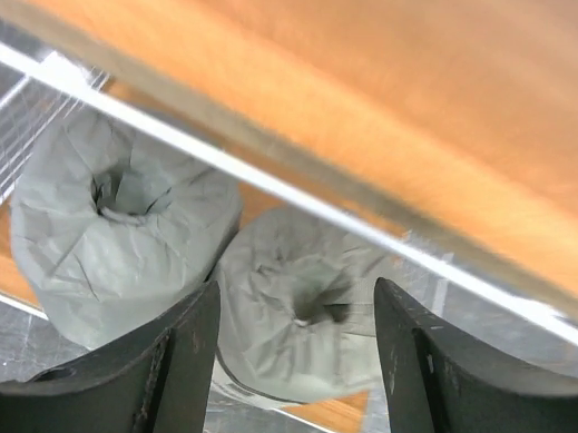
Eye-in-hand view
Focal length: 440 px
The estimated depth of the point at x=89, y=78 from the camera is 10 centimeters.
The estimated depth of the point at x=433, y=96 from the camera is 11 centimeters.
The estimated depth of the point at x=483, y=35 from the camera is 13 centimeters.
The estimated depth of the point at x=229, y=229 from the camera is 23 centimeters.
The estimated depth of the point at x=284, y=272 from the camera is 22 centimeters.
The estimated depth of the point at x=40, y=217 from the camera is 19 centimeters.
